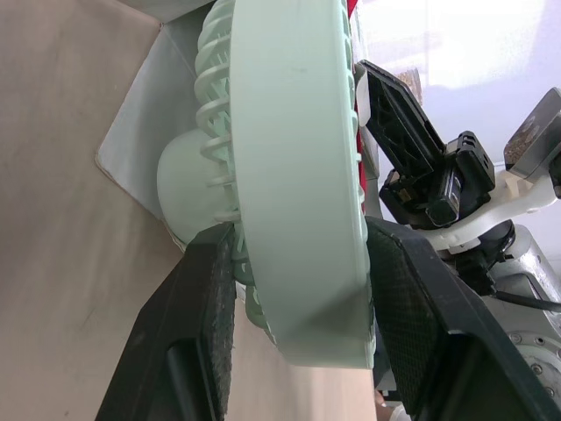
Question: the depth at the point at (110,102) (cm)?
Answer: 12.7 centimeters

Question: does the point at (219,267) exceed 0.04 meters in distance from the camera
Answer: yes

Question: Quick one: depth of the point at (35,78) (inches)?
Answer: 3.9 inches

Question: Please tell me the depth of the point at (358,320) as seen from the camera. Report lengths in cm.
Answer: 8.1 centimeters

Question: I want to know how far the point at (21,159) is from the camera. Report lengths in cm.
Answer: 9.2 centimeters

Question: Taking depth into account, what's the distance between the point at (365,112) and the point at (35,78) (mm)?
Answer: 149 millimeters

